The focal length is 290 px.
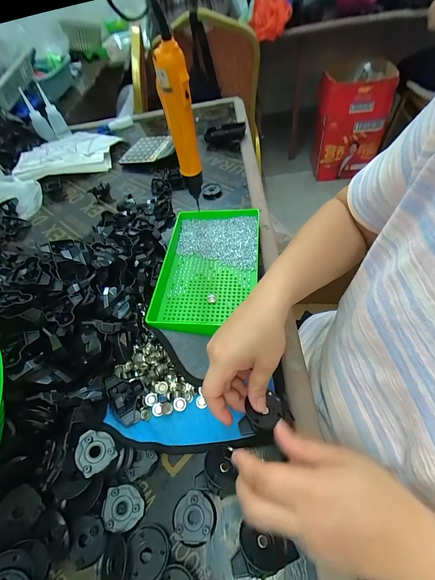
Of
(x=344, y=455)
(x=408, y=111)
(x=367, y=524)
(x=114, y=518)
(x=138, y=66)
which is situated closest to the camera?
(x=367, y=524)

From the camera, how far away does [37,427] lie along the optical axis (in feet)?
1.006

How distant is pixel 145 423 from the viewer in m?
0.341

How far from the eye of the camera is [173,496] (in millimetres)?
297

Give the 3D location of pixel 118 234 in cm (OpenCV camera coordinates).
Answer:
(-18.0, -10.1, 52.6)

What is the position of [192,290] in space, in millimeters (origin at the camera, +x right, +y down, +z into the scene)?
(-38, 1, 440)

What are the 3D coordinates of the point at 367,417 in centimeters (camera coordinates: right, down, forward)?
(14.8, 12.6, 28.2)

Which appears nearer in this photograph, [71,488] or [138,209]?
[71,488]

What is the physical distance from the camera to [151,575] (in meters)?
0.250

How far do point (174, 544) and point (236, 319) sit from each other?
0.726ft

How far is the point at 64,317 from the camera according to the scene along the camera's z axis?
0.365m

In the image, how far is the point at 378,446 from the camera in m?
0.267

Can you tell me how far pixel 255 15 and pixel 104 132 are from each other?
79.4cm

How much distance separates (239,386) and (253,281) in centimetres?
17.2

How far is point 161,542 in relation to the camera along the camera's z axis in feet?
0.878

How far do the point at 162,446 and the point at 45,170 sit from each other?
715mm

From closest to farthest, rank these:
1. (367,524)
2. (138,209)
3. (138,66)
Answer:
1. (367,524)
2. (138,209)
3. (138,66)

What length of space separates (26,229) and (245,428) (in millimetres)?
620

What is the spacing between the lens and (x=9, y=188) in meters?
0.661

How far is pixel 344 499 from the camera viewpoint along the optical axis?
0.189 metres

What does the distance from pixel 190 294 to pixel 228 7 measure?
108.9cm

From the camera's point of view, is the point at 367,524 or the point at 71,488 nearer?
the point at 367,524

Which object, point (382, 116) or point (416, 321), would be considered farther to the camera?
point (382, 116)
